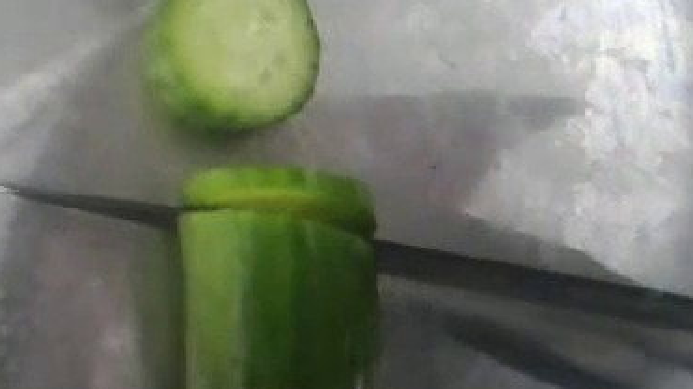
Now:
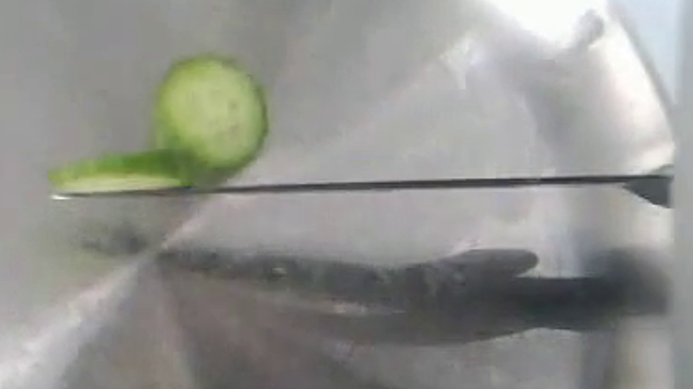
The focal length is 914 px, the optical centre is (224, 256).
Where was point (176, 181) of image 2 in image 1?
moved
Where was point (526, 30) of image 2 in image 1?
out of view
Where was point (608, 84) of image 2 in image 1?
out of view
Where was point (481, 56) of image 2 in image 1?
out of view
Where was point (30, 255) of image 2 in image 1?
out of view
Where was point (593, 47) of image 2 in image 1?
out of view
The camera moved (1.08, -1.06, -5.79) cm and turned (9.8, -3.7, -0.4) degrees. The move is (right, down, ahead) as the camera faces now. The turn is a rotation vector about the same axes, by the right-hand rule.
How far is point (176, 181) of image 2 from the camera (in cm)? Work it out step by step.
Match in image 1: it moved, so can't triangulate
Depth by eye ≈ 20.5 cm
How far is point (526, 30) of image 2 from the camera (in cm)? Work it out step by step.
Match in image 1: out of view, so can't triangulate
Depth by eye ≈ 23.2 cm
